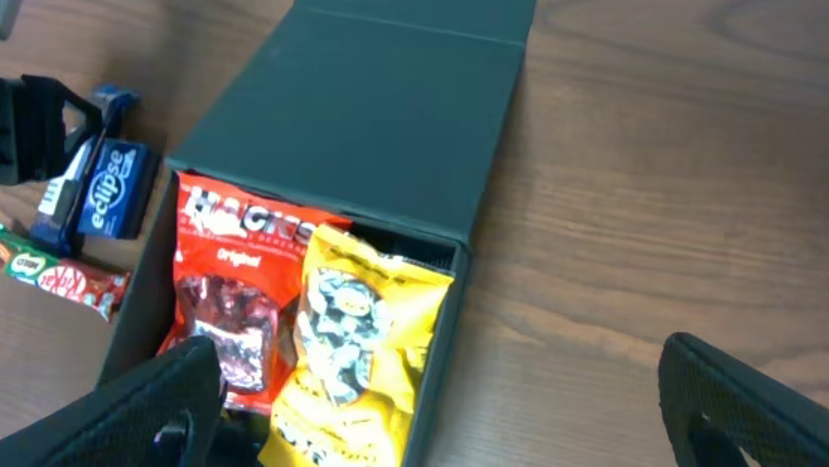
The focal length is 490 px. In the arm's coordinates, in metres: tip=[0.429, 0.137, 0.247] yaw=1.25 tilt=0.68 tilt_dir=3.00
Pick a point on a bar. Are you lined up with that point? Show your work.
Bar: at (54, 265)
Spot straight below the gripper: (485, 331)
Error right in the picture ≈ -0.332 m
Error up in the picture ≈ 0.046 m
Picture right, in the arm's axes = (cos(yaw), sin(yaw)) = (cos(1.25), sin(1.25)) = (0.315, 0.949)
Picture up, in the arm's axes = (-sin(yaw), cos(yaw)) = (-0.949, 0.315)
Move = error right × picture right + error up × picture up = -0.332 × (0.315, 0.949) + 0.046 × (-0.949, 0.315) = (-0.148, -0.301) m
Goal = tip + move = (0.429, 0.137) + (-0.148, -0.301) = (0.281, -0.164) m
Length of the move = √((-0.148)² + (-0.301)²) = 0.335 m
Lined up (within 0.02 m)? 0.335 ≥ 0.02, so no
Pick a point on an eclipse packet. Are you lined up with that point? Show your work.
Eclipse packet: at (109, 186)
Spot straight below the gripper: (485, 331)
Error right in the picture ≈ -0.291 m
Error up in the picture ≈ 0.107 m
Picture right, in the arm's axes = (cos(yaw), sin(yaw)) = (cos(1.25), sin(1.25)) = (0.315, 0.949)
Picture up, in the arm's axes = (-sin(yaw), cos(yaw)) = (-0.949, 0.315)
Move = error right × picture right + error up × picture up = -0.291 × (0.315, 0.949) + 0.107 × (-0.949, 0.315) = (-0.193, -0.242) m
Goal = tip + move = (0.429, 0.137) + (-0.193, -0.242) = (0.236, -0.105) m
Length of the move = √((-0.193)² + (-0.242)²) = 0.310 m
Lined up (within 0.02 m)? 0.310 ≥ 0.02, so no
